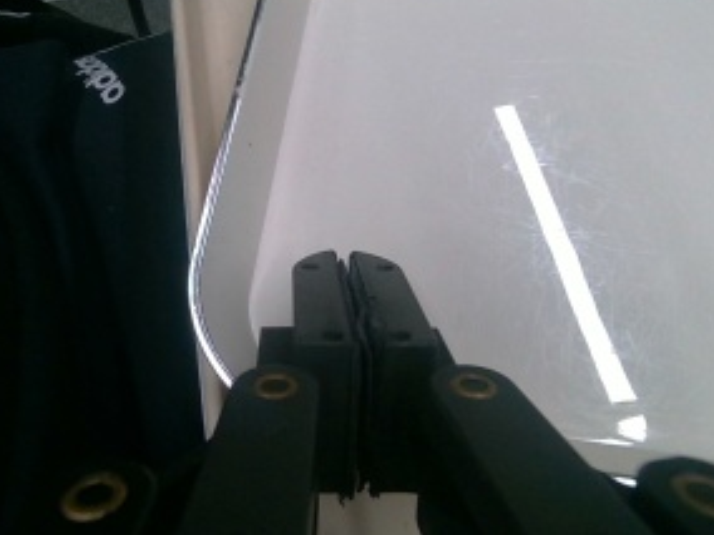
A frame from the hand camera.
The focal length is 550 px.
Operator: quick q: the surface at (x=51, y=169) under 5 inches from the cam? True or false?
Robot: false
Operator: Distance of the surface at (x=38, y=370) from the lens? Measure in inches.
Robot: 6.0 inches
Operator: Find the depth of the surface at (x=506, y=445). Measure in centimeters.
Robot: 6.1 centimeters
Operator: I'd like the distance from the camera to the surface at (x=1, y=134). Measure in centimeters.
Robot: 19.7 centimeters
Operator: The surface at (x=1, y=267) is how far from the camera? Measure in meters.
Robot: 0.164 meters
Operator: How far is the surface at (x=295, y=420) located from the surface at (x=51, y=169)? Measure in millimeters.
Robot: 179 millimeters
